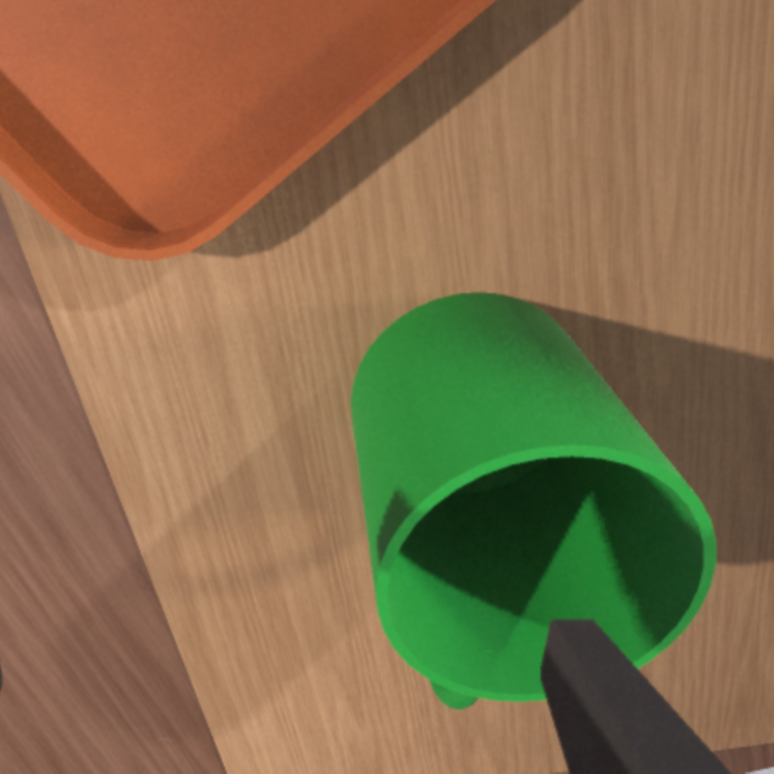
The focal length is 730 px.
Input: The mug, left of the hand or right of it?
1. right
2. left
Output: 1.
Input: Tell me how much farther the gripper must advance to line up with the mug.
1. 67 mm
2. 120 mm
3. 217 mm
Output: 2.
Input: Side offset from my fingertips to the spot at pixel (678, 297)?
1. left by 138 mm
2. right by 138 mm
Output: 2.
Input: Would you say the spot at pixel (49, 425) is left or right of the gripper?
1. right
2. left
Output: 2.
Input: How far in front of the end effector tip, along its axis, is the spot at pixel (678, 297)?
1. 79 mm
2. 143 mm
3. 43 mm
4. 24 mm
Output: 2.
